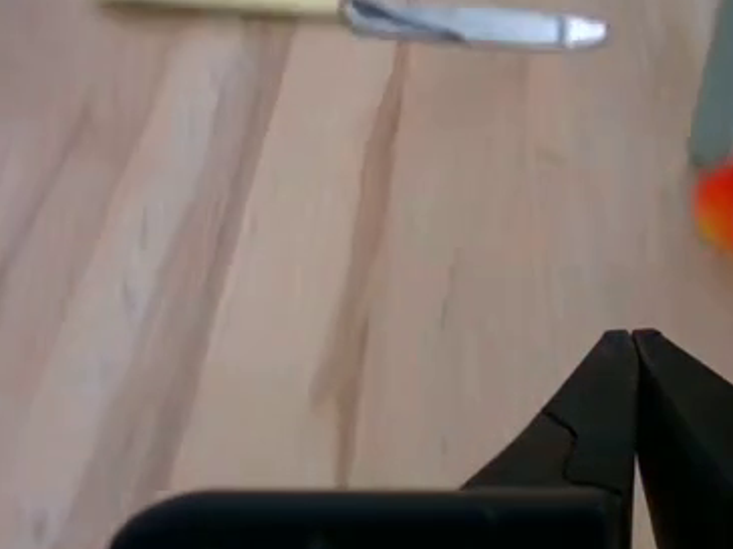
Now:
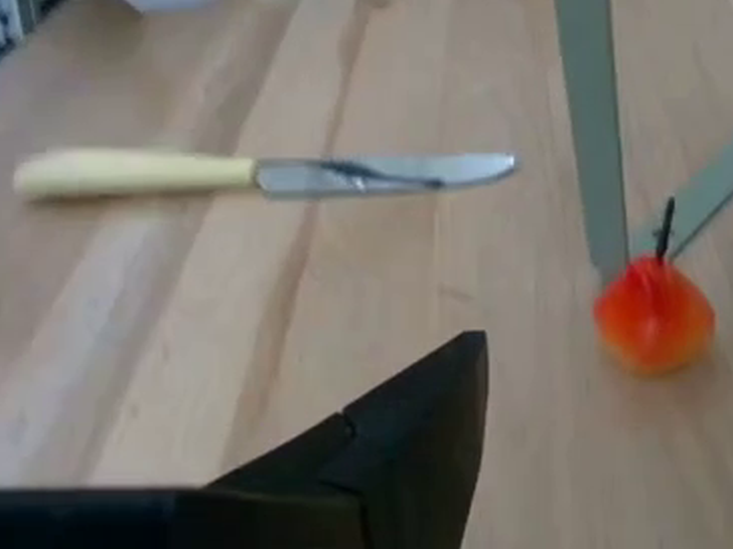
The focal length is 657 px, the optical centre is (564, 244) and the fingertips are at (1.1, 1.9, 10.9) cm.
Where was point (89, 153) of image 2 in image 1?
out of view
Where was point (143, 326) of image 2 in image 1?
[247, 149]
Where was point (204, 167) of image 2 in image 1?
out of view
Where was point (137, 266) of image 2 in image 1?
[228, 87]
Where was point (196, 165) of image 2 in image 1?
out of view
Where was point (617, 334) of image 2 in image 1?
[715, 217]
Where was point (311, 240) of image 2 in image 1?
[403, 84]
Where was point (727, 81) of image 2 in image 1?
out of view
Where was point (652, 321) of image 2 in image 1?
out of view
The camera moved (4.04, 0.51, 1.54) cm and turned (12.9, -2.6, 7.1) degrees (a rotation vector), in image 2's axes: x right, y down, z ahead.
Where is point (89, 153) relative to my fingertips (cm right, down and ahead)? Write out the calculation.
Match in image 1: out of view, so can't triangulate
Depth ≈ 27.1 cm
Right of the camera ≈ -19.8 cm
Down from the camera ≈ -3.8 cm
From the fingertips = (right, down, depth) - fingertips = (-19.8, -3.8, 27.1) - (1.1, 1.9, 10.9) = (-20.9, -5.7, 16.2) cm
If I closed now, would that point be between the fingertips? no
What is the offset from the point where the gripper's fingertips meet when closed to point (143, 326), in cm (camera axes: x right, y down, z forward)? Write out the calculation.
Match in image 1: (247, 149)
Lens distortion: small
Corrected for the turn = (247, 149) rotated by (-12.9, 2.6, -7.1) degrees = (283, 335)
Shift in x = 283 - 143 = 140 px
Pixels from centre = 283 - 564 = -281 px
Depth = (focal length · move right - pixels from centre · move ahead) / shift = (657 · 4.04 - (-281) · 1.54) / 140 = (2654.28 - (-432.74)) / 140 = 3087.02 / 140 = 22.1 cm
Right of the camera = (x - centre x) · depth / focal length = (143 - 564) · 22.1 / 657 = -14.2 cm
Down from the camera = (y - centre y) · depth / focal length = (326 - 244) · 22.1 / 657 = 2.8 cm
From the fingertips = (right, down, depth) - fingertips = (-14.2, 2.8, 22.1) - (1.1, 1.9, 10.9) = (-15.3, 0.9, 11.2) cm
If I closed now, would that point be between the fingertips? no
